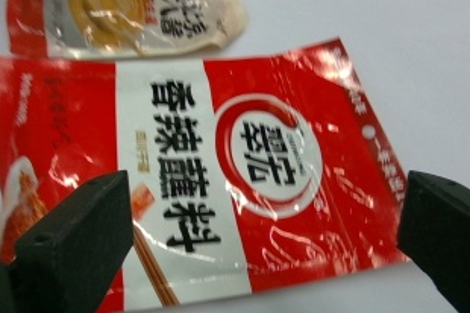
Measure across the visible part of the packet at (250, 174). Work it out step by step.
Physical size ≈ 21.6 cm
Opposite edges: (2, 187), (401, 167)
Size in pixels = √((401 − 2)² + (187 − 167)²) = 400 px
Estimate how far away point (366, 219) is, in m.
0.179
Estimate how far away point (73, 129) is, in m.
0.173
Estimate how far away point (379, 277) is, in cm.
17.2
